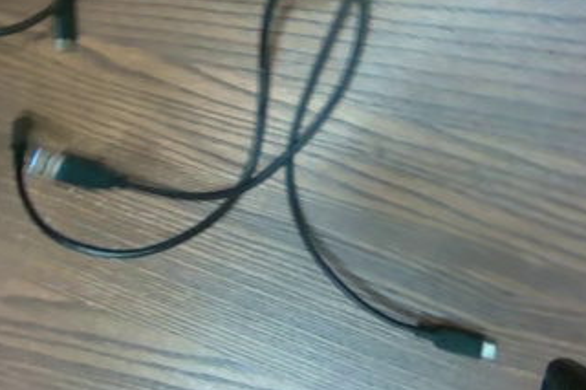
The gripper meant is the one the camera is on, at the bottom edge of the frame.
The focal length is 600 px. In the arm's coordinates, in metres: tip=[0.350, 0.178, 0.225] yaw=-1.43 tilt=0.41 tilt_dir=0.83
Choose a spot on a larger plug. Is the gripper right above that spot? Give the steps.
Larger plug: pixel (66, 173)
Where the gripper would land: (369, 185)
Error right in the image ≈ -0.186 m
Error up in the image ≈ -0.001 m
Image right, in the arm's axes = (cos(yaw), sin(yaw)) = (cos(-1.43), sin(-1.43)) = (0.140, -0.990)
Image up, in the arm's axes = (-sin(yaw), cos(yaw)) = (0.990, 0.140)
Move = error right · image right + error up · image up = -0.186 · (0.140, -0.990) + (-0.001) · (0.990, 0.140) = (-0.027, 0.184) m
New position = tip + move = (0.350, 0.178) + (-0.027, 0.184) = (0.323, 0.362) m
Length of the move = √((-0.027)² + 0.184²) = 0.186 m
Lined up (within 0.02 m)? 0.186 ≥ 0.02, so no
